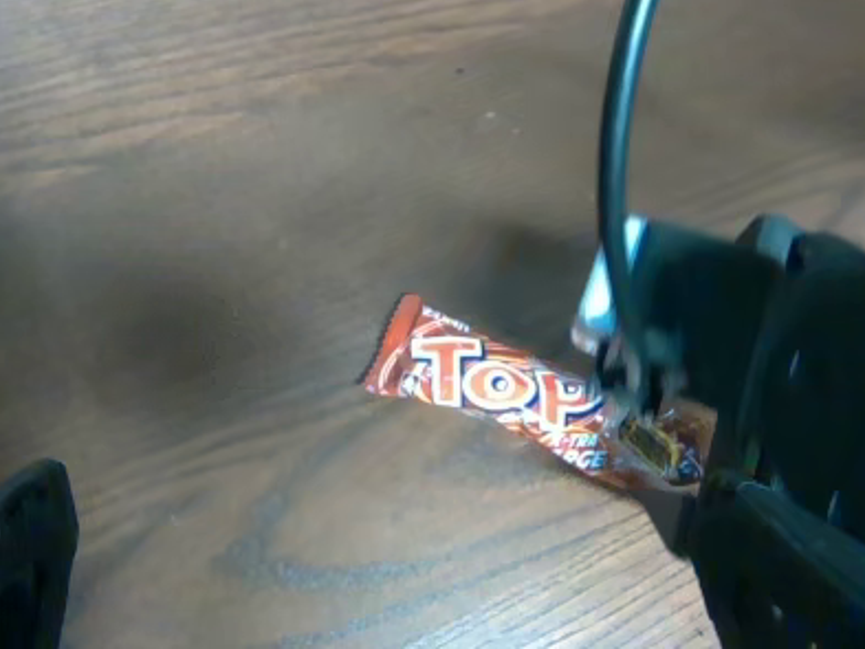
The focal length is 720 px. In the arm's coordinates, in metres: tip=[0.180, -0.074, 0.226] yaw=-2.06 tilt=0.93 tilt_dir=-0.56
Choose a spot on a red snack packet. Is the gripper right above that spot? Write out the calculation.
Red snack packet: pixel (439, 364)
Where the gripper would land: (336, 580)
Error right in the image ~ 0.047 m
Error up in the image ~ 0.097 m
Image right, in the arm's axes = (cos(yaw), sin(yaw)) = (cos(-2.06), sin(-2.06)) = (-0.470, -0.883)
Image up, in the arm's axes = (-sin(yaw), cos(yaw)) = (0.883, -0.470)
Move = error right * image right + error up * image up = 0.047 * (-0.470, -0.883) + 0.097 * (0.883, -0.470) = (0.064, -0.087) m
Target = tip + move = (0.180, -0.074) + (0.064, -0.087) = (0.244, -0.161) m
Distance to move = sqrt(0.064**2 + (-0.087)**2) = 0.108 m
Lined up (within 0.02 m)? 0.108 >= 0.02, so no
